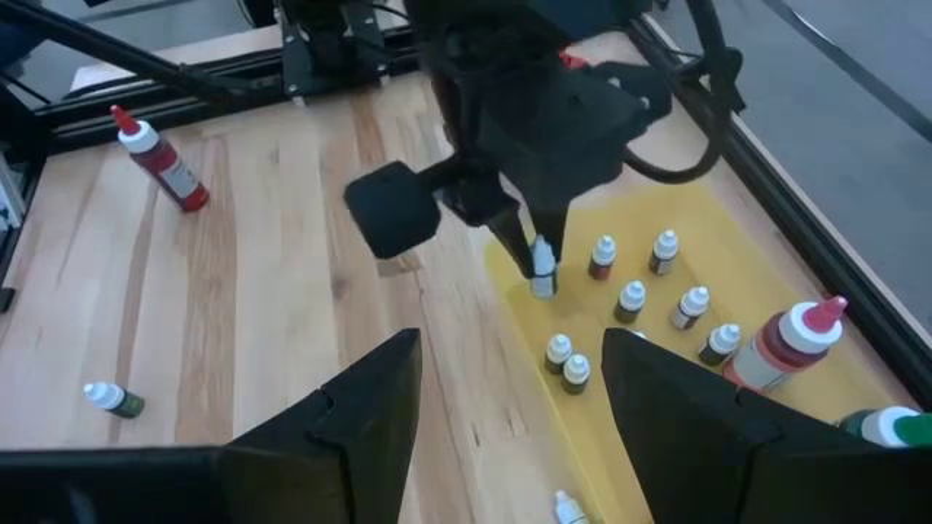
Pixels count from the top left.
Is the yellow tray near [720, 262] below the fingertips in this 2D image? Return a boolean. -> false
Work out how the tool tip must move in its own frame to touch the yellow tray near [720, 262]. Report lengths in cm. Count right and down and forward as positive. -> (+20.6, +8.5, +28.6)
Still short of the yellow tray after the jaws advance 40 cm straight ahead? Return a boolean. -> false
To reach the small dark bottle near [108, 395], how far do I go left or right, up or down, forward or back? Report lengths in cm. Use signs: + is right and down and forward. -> (-27.6, +15.6, +19.4)
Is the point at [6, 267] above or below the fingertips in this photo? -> above
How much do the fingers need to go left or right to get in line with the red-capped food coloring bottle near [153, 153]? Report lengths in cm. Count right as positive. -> -29.6
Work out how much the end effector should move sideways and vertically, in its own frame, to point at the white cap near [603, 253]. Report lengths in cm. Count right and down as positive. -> (+10.0, +7.1)
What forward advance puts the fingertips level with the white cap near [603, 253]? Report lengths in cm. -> 26.9
